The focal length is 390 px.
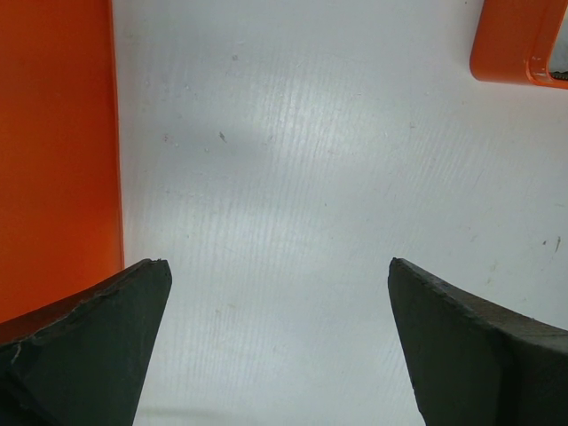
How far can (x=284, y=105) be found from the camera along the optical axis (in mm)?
244

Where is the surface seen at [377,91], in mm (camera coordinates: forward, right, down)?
(255, 62, -80)

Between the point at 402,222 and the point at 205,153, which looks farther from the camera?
the point at 402,222

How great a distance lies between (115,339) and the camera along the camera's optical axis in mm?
103

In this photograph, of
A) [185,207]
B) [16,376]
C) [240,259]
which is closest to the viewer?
[16,376]

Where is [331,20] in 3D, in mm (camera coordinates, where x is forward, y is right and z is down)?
(232, 28, -115)

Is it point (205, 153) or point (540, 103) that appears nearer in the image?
point (205, 153)

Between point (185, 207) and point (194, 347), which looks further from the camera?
point (194, 347)

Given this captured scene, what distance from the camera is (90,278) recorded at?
253mm

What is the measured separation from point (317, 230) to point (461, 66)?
0.490 feet

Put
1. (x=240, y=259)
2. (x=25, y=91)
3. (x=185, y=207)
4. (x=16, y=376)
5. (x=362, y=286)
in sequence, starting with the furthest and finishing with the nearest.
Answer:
(x=362, y=286) > (x=240, y=259) > (x=185, y=207) > (x=25, y=91) > (x=16, y=376)

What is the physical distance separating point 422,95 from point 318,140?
7.8 cm

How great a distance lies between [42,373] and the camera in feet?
0.235

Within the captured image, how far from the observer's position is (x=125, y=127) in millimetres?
227

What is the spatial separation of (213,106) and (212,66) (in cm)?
2.3

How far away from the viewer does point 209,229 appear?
0.861ft

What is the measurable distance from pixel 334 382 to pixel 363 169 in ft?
0.641

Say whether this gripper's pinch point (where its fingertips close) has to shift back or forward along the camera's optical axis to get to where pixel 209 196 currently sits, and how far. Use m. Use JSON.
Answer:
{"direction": "forward", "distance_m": 0.105}

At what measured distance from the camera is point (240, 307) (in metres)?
0.291

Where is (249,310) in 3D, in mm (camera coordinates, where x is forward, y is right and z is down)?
(294, -26, 74)

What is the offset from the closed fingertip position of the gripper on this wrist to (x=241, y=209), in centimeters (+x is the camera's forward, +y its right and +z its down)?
(11.3, -2.5, -2.2)

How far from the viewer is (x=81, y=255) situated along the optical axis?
9.72 inches

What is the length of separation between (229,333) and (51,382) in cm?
23.1

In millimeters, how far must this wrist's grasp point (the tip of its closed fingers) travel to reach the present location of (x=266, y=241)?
127

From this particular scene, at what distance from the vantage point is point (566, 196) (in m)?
0.327

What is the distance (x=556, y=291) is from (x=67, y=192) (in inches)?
16.77

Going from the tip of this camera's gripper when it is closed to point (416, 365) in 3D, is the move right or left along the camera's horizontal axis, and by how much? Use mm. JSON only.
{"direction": "right", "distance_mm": 44}
